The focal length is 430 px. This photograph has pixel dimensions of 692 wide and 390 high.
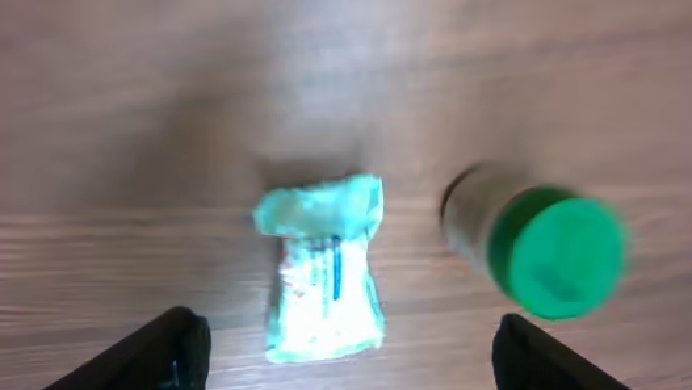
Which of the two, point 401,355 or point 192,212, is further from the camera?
point 401,355

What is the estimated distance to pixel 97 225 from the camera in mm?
244

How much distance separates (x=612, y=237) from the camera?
0.683ft

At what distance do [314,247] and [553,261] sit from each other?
4.67 inches

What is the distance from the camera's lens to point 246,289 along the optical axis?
271 mm

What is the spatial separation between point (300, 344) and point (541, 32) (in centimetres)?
24.4

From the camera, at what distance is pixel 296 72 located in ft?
0.796

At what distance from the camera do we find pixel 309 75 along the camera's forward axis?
244 millimetres

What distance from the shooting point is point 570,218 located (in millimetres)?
201

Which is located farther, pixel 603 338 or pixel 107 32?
pixel 603 338

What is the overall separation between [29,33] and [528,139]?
294mm

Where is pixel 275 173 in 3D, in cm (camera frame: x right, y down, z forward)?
(-4.2, -1.3, 25.5)

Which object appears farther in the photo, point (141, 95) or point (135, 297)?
point (135, 297)

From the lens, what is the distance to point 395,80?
0.833ft

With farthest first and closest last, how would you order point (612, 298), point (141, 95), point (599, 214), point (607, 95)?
point (612, 298)
point (607, 95)
point (141, 95)
point (599, 214)

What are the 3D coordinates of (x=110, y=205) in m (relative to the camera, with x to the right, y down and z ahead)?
(-0.134, 0.006, 0.243)

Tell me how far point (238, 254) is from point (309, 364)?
94 mm

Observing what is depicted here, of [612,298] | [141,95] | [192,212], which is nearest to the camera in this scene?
[141,95]

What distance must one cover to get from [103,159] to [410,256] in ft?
0.638

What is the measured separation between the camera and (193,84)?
0.235m

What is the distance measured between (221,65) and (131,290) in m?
0.145

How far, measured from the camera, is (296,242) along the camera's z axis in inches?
8.92

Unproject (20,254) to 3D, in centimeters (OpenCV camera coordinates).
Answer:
(-18.5, 3.4, 24.1)
